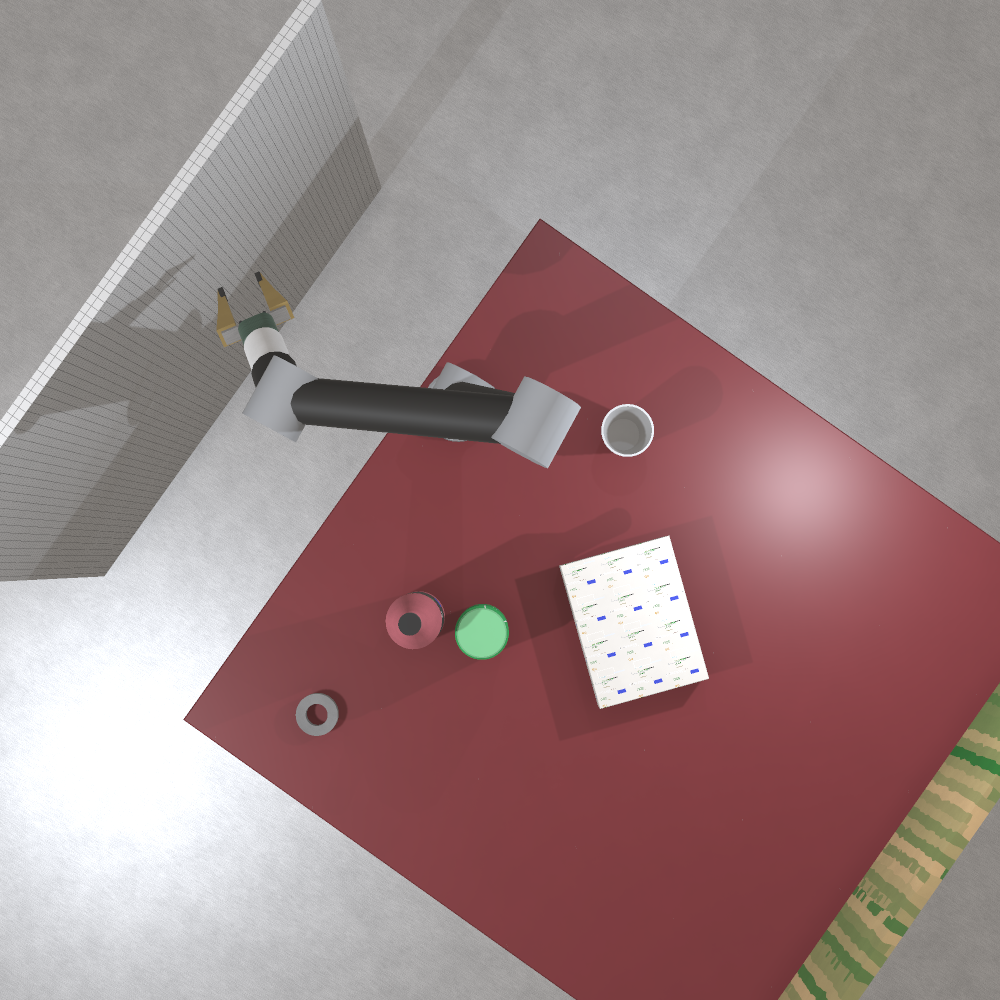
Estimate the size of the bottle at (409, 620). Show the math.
Physical span ≈ 8.0 cm
Edges: (386, 620), (444, 620)
Span in pixels = 444 − 386 = 58 px
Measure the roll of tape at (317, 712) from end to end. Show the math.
Physical span ≈ 6.1 cm
Edges: (317, 693), (317, 735)
Span in pixels = 735 − 693 = 42 px
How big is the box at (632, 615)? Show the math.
Physical span ≈ 21.2 cm
Edges: (614, 550), (654, 693)
Span in pixels = √((654 − 614)² + (693 − 550)²) = 148 px
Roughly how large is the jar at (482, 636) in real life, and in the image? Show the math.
Physical span ≈ 7.7 cm
Edges: (482, 604), (482, 659)
Span in pixels = 659 − 604 = 55 px
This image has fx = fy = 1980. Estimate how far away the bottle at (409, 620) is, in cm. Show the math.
Depth = focal length × physical span / span in pixels = 1980 × 8.0 / 58 = 273.1 cm
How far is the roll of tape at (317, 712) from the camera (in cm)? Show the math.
Depth = focal length × physical span / span in pixels = 1980 × 6.1 / 42 = 287.6 cm
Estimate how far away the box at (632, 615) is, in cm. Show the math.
Depth = focal length × physical span / span in pixels = 1980 × 21.2 / 148 = 283.6 cm
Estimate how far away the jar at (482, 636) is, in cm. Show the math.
Depth = focal length × physical span / span in pixels = 1980 × 7.7 / 55 = 277.2 cm
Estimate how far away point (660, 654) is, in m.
2.83
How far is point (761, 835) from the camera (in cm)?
288.5
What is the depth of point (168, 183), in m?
3.84
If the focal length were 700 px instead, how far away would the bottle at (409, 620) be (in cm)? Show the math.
Depth = focal length × physical span / span in pixels = 700 × 8.0 / 58 = 96.6 cm
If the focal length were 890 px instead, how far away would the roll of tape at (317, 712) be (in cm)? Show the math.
Depth = focal length × physical span / span in pixels = 890 × 6.1 / 42 = 129.3 cm
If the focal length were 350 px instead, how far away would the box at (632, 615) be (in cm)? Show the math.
Depth = focal length × physical span / span in pixels = 350 × 21.2 / 148 = 50.1 cm
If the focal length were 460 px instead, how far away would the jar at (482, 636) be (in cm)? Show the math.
Depth = focal length × physical span / span in pixels = 460 × 7.7 / 55 = 64.4 cm
